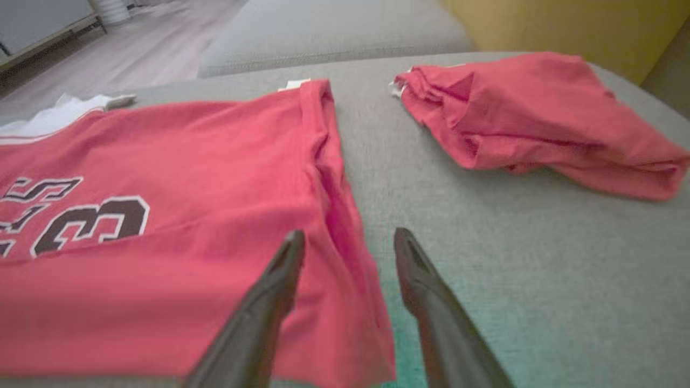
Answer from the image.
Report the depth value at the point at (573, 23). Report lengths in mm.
398 millimetres.

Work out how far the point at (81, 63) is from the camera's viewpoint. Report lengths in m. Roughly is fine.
1.69 metres.

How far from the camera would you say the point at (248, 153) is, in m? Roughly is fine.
0.20 metres.

